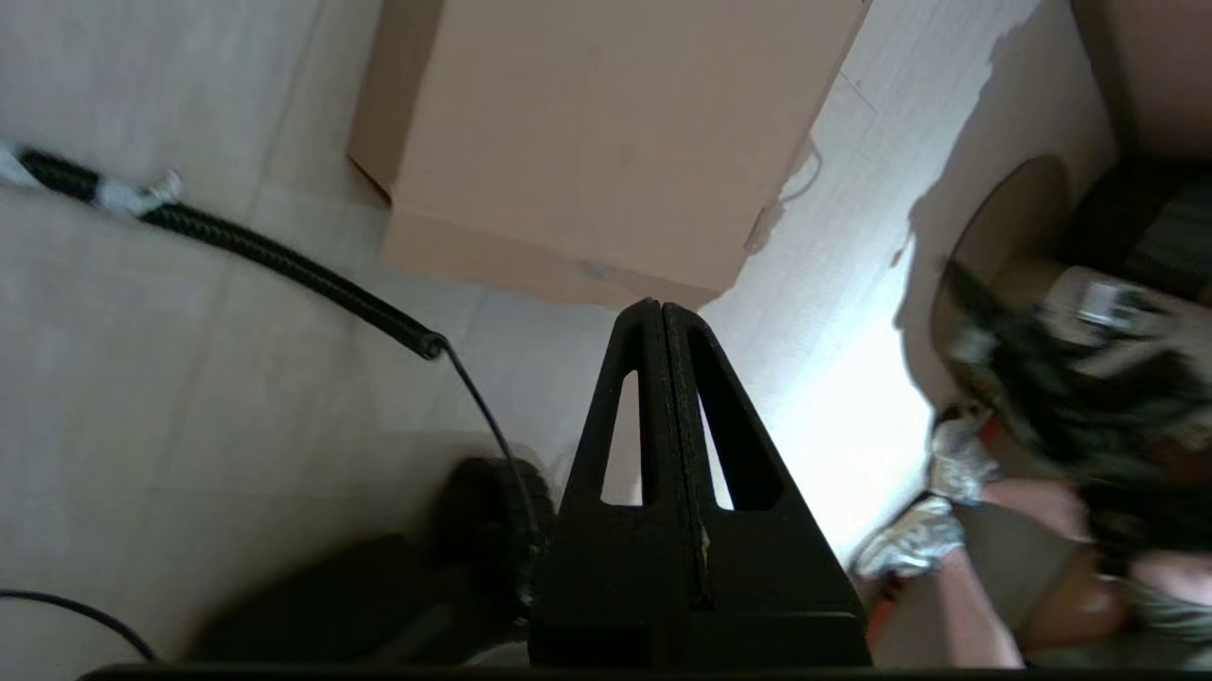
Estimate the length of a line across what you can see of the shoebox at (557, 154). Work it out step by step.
Actual span ≈ 36.9 cm
Edges: (348, 154), (800, 154)
Apparent span = 800 - 348 = 452 px
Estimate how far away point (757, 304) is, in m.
0.84
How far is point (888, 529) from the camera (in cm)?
144.8
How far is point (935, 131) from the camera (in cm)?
88.2
